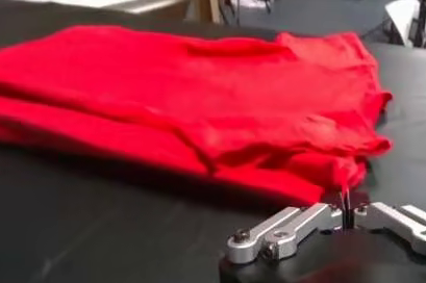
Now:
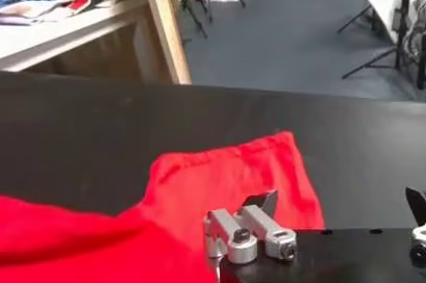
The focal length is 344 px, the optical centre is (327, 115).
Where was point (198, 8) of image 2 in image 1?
[227, 10]
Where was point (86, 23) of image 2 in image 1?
out of view
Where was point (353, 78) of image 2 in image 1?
hidden
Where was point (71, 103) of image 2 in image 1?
[168, 28]
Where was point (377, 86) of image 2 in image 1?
hidden
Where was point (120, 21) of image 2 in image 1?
out of view
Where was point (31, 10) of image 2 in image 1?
out of view
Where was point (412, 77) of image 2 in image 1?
hidden
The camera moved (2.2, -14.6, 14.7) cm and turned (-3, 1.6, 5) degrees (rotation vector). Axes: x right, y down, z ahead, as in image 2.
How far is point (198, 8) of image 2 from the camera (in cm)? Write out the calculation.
In image 1: (227, 10)
Lens distortion: small
Without the rotation = (227, 10) rotated by (3, -1.6, -5) degrees = (205, -1)
Parallax in y = -1 - 8 = -9 px, too small to triangulate
Depth: about 396.3 cm
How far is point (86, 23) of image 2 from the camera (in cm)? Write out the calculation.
In image 1: out of view, so can't triangulate
Depth: about 83.7 cm
